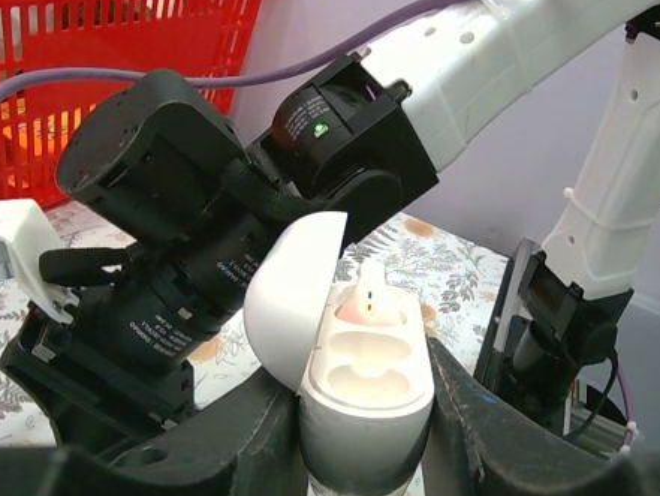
The distance between the lens and pixel (603,415) is 21.6 in.
Measured from the camera, pixel (187,391) is 13.6 in away.
From the lens, pixel (63,495) is about 1.4 in away.
